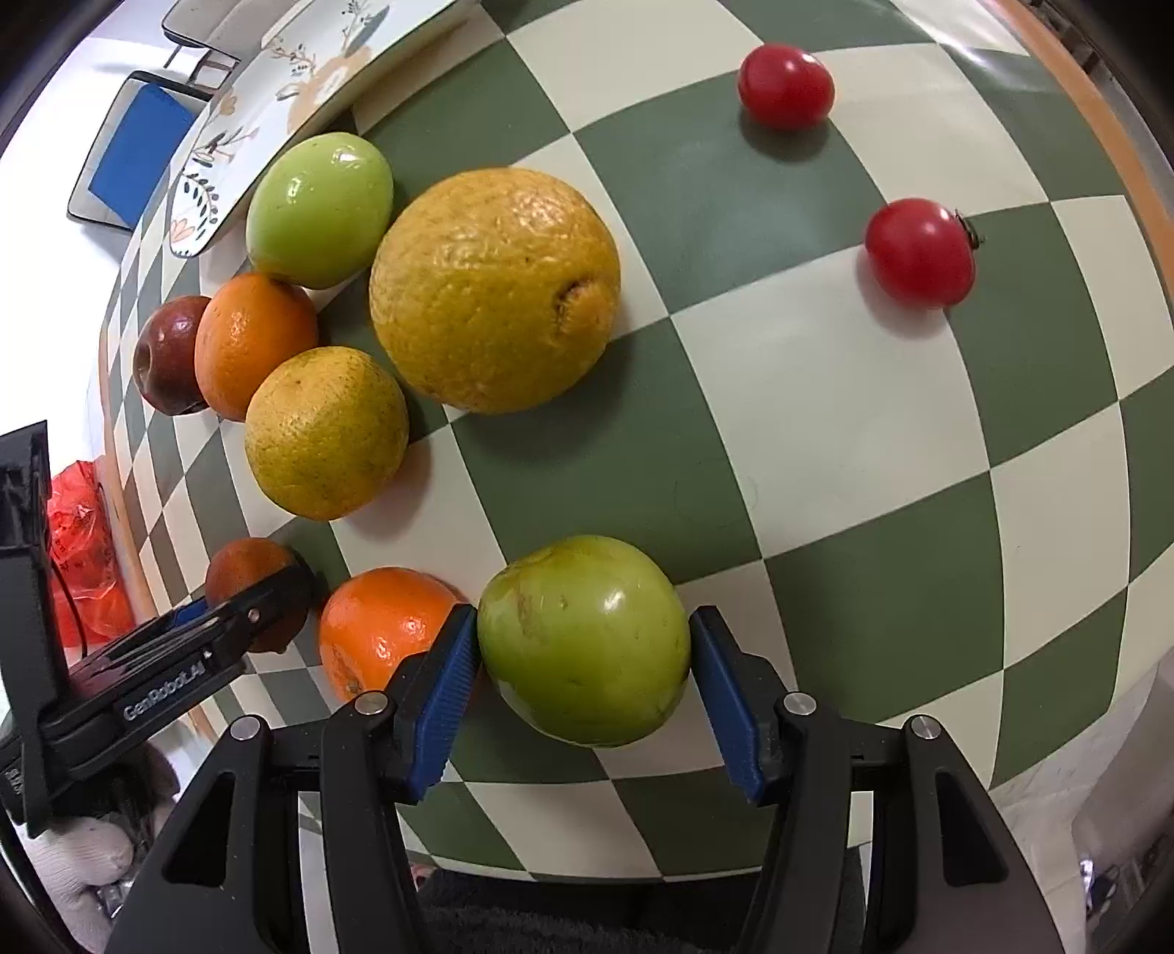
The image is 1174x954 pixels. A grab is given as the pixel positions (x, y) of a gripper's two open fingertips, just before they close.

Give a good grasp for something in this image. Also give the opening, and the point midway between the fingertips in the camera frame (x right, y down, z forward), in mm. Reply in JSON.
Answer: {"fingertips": [[342, 309], [363, 553]], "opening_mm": 81, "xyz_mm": [-76, -22, 130]}

